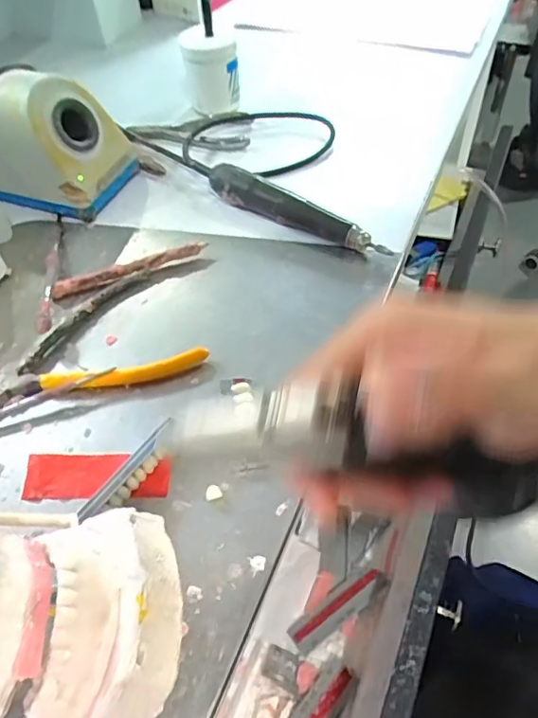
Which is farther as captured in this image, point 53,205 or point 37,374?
point 53,205

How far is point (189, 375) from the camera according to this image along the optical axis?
350mm

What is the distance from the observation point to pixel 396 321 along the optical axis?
0.18 meters

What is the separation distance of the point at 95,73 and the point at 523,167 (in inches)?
67.59

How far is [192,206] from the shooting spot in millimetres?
472

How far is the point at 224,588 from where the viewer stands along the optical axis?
267mm

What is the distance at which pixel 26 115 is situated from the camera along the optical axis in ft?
1.33

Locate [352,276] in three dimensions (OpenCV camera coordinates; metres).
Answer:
(0.063, -0.062, 0.406)

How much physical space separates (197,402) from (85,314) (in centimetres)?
11.7

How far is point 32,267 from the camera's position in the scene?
1.385 ft

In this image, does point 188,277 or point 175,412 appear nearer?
point 175,412

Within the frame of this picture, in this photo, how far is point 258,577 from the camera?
26.9cm

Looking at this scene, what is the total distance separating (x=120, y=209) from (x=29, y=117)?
9.9 cm

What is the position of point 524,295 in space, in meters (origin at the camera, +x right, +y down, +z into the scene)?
(0.748, -0.187, 1.584)

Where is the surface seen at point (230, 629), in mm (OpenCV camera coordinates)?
(-18, 128, 256)

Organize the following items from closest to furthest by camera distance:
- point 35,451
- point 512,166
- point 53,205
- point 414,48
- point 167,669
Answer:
1. point 167,669
2. point 35,451
3. point 53,205
4. point 414,48
5. point 512,166

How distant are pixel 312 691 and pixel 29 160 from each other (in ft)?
1.48

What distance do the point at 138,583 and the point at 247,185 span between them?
341 millimetres

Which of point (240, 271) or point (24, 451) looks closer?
point (24, 451)

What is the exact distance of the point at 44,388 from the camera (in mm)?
342

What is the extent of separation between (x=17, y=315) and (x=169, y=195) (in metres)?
0.17

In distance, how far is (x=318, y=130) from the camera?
0.53 metres

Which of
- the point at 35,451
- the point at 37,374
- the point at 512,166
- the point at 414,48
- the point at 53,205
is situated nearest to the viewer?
the point at 35,451
